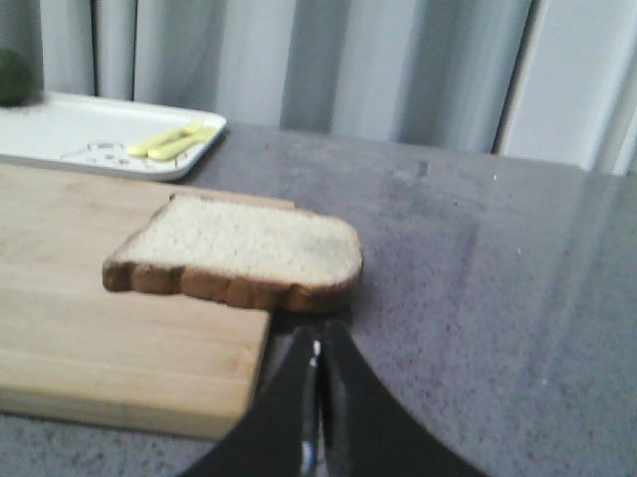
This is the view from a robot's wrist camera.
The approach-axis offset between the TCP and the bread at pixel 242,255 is 16.7 cm.
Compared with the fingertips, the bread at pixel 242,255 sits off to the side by 4.7 cm left.
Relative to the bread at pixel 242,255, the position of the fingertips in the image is lower.
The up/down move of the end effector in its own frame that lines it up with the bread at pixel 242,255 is 4.7 cm down.
